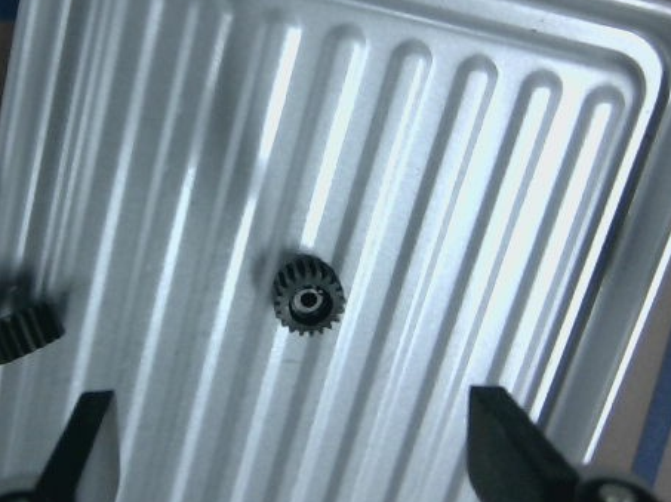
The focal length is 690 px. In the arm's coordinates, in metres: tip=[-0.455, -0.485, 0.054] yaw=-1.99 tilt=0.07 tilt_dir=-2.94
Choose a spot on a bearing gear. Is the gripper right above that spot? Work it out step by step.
Bearing gear: at (310, 295)
Going straight down, the gripper lands at: (268, 314)
Gap right in the picture ≈ 0.012 m
Gap up in the picture ≈ 0.009 m
Picture right, in the arm's axes = (cos(yaw), sin(yaw)) = (cos(-1.99), sin(-1.99)) = (-0.407, -0.913)
Picture up, in the arm's axes = (-sin(yaw), cos(yaw)) = (0.913, -0.407)
Move = gap right × picture right + gap up × picture up = 0.012 × (-0.407, -0.913) + 0.009 × (0.913, -0.407) = (0.003, -0.015) m
Target = tip + move = (-0.455, -0.485) + (0.003, -0.015) = (-0.452, -0.500) m
Length of the move = √(0.003² + (-0.015)²) = 0.015 m
Lined up (within 0.02 m)? 0.015 < 0.02, so yes
